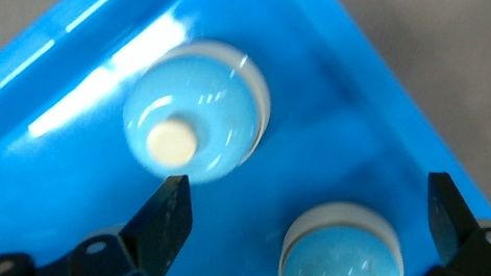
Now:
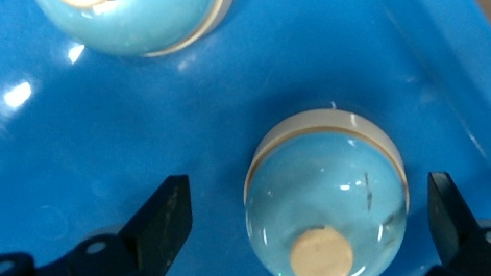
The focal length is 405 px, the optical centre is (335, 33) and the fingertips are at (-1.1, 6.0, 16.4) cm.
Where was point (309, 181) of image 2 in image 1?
[328, 267]
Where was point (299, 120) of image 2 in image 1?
[320, 213]
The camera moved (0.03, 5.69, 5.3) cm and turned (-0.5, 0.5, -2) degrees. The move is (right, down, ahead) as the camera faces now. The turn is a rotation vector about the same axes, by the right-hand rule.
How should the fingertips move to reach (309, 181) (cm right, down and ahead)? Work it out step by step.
Match in image 1: (328, 267)
Lens distortion: small
Corrected for the turn = (328, 267) rotated by (0.5, -0.5, 2) degrees = (316, 262)
Shift in y = 262 - 181 = 81 px
Pixels from centre = 262 - 33 = 229 px
Depth = (focal length * move down - pixels from centre * move ahead) / shift = (405 * 5.69 - 229 * 5.3) / 81 = (2304.45 - 1213.7) / 81 = 1090.75 / 81 = 13.5 cm
Right of the camera = (x - centre x) * depth / focal length = (309 - 335) * 13.5 / 405 = -0.9 cm
Down from the camera = (y - centre y) * depth / focal length = (181 - 33) * 13.5 / 405 = 4.9 cm
From the fingertips = (right, down, depth) - fingertips = (-0.9, 4.9, 13.5) - (-1.1, 6.0, 16.4) = (0.2, -1.1, -2.9) cm
Would closing now pinch that exact spot? maybe
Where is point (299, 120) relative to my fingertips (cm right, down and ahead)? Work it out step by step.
Match in image 1: (320, 213)
Lens distortion: small
Corrected for the turn = (320, 213) rotated by (0.5, -0.5, 2) degrees = (310, 208)
Shift in y = 208 - 120 = 88 px
Pixels from centre = 208 - 33 = 175 px
Depth = (focal length * move down - pixels from centre * move ahead) / shift = (405 * 5.69 - 175 * 5.3) / 88 = (2304.45 - 927.5) / 88 = 1376.95 / 88 = 15.6 cm
Right of the camera = (x - centre x) * depth / focal length = (299 - 335) * 15.6 / 405 = -1.4 cm
Down from the camera = (y - centre y) * depth / focal length = (120 - 33) * 15.6 / 405 = 3.4 cm
From the fingertips = (right, down, depth) - fingertips = (-1.4, 3.4, 15.6) - (-1.1, 6.0, 16.4) = (-0.3, -2.6, -0.8) cm
Would closing now pinch that exact spot? no
